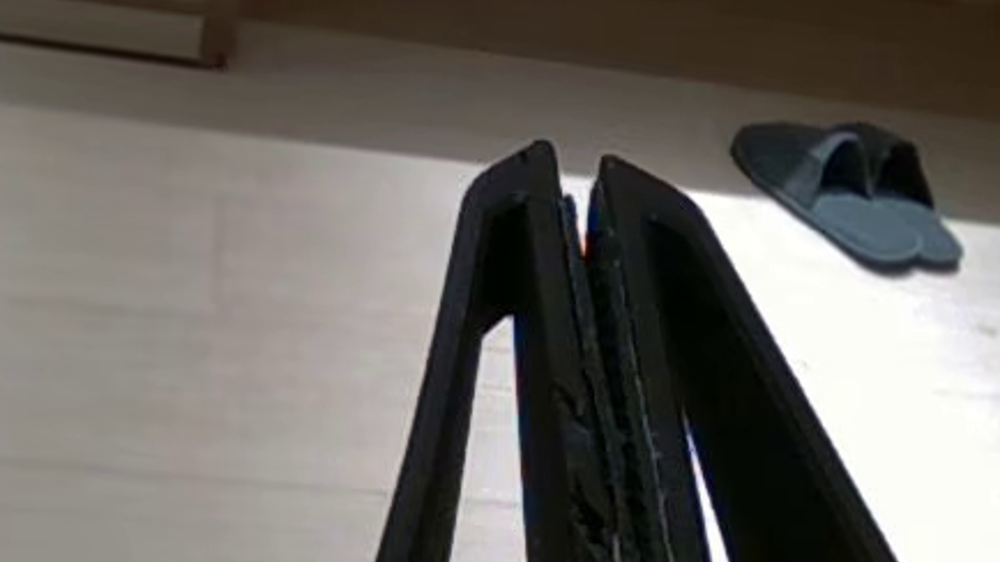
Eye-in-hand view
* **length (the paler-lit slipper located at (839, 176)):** 25.2 cm
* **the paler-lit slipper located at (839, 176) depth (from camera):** 165.1 cm
